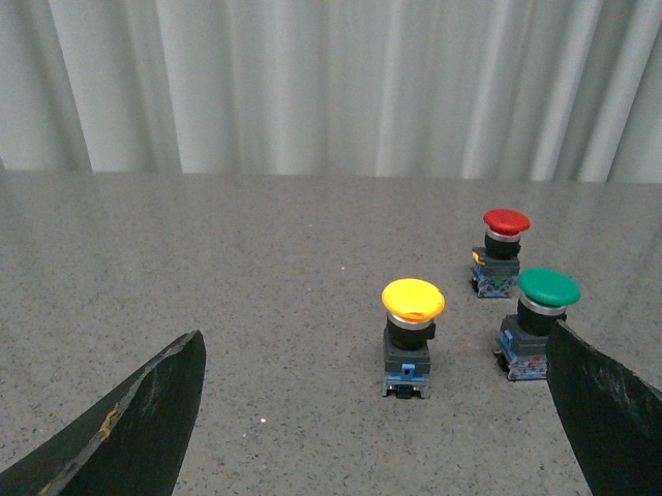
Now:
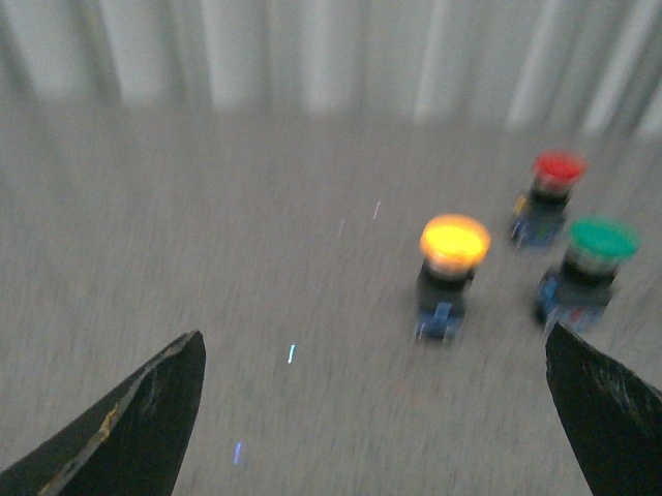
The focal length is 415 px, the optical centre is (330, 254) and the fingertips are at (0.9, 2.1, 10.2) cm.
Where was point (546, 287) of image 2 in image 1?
[504, 340]
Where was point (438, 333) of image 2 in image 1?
[405, 392]
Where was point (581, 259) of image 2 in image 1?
[532, 311]
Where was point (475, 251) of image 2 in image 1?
[431, 310]
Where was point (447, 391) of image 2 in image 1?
[419, 451]
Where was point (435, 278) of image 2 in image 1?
[398, 338]
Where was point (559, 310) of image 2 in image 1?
[518, 361]
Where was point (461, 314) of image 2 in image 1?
[426, 372]
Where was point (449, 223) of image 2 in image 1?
[406, 285]
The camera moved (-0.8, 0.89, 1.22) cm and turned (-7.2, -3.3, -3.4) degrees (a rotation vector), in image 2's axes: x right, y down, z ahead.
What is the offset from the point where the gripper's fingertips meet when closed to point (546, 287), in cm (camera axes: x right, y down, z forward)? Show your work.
Same point in image 1: (504, 340)
Lens distortion: small
Corrected for the turn = (504, 340) rotated by (7.2, 3.3, 3.4) degrees = (525, 299)
Disparity in x = 525 - 546 = -21 px
Pixels from centre = 525 - 330 = 195 px
Depth = (focal length · move right - pixels from centre · move ahead) / disparity = (415 · (-0.8) - 195 · 1.22) / (-21) = (-332 - 237.9) / (-21) = -569.9 / (-21) = 27.1 cm
Right of the camera ≈ 14.3 cm
Down from the camera ≈ 2.2 cm
From the fingertips = (right, down, depth) - fingertips = (14.3, 2.2, 27.1) - (0.9, 2.1, 10.2) = (13.4, 0.1, 16.9) cm
Between the fingers? no
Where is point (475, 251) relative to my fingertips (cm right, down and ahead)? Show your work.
Same point in image 1: (431, 310)
Lens distortion: small
Corrected for the turn = (431, 310) rotated by (7.2, 3.3, 3.4) degrees = (454, 265)
Disparity in x = 454 - 475 = -21 px
Pixels from centre = 454 - 330 = 124 px
Depth = (focal length · move right - pixels from centre · move ahead) / disparity = (415 · (-0.8) - 124 · 1.22) / (-21) = (-332 - 151.28) / (-21) = -483.28 / (-21) = 23.0 cm
Right of the camera = (x - centre x) · depth / focal length = (475 - 330) · 23.0 / 415 = 8.0 cm
Down from the camera = (y - centre y) · depth / focal length = (251 - 254) · 23.0 / 415 = -0.2 cm
From the fingertips = (right, down, depth) - fingertips = (8.0, -0.2, 23.0) - (0.9, 2.1, 10.2) = (7.1, -2.3, 12.8) cm
Between the fingers? no
